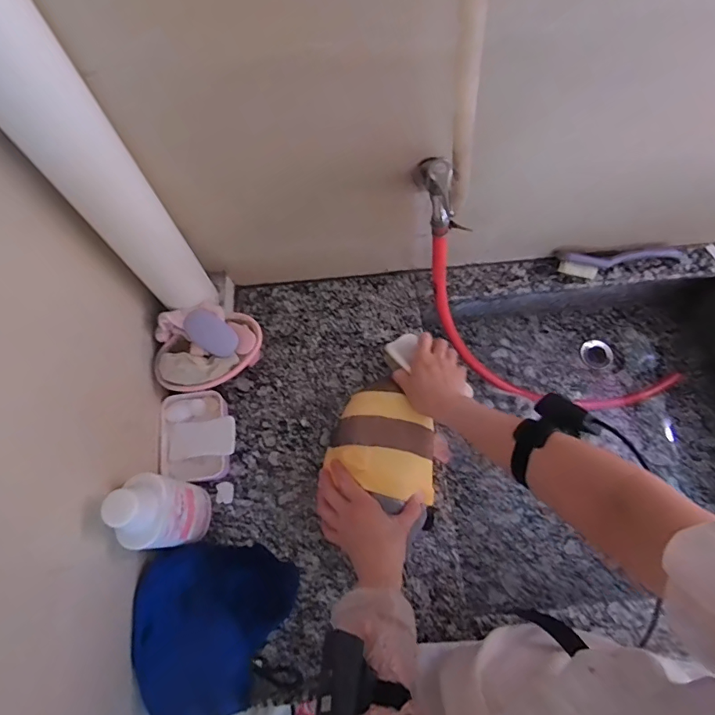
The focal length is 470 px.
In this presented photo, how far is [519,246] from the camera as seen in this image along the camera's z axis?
3.661 ft

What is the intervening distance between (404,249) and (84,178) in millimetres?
453

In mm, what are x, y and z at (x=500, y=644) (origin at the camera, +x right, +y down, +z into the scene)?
(146, 295, 480)

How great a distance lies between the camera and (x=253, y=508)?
669mm

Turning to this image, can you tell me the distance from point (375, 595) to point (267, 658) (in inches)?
9.10

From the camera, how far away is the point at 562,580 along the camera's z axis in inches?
30.66

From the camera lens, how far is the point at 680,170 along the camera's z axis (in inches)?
33.11

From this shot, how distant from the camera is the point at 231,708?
536 millimetres

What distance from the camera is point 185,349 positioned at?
26.60 inches

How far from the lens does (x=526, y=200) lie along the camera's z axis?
1034 mm

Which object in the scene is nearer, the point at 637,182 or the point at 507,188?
the point at 637,182

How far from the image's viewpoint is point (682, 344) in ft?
3.012

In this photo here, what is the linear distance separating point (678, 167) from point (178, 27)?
2.800 ft

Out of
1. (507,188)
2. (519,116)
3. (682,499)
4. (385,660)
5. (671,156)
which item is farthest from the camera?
(507,188)

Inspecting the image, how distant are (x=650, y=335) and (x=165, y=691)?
0.995m

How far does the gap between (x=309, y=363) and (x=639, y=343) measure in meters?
0.664

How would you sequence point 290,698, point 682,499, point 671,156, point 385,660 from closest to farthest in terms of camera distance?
point 682,499 → point 385,660 → point 290,698 → point 671,156

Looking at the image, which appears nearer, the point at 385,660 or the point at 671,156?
the point at 385,660

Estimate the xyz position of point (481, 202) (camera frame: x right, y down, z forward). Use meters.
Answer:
(0.279, -0.350, 1.053)

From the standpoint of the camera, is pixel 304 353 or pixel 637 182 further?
pixel 637 182

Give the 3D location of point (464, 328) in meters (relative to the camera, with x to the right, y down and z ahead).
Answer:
(0.213, -0.059, 0.934)

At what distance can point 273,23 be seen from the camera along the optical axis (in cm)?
40.3

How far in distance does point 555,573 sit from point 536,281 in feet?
1.619
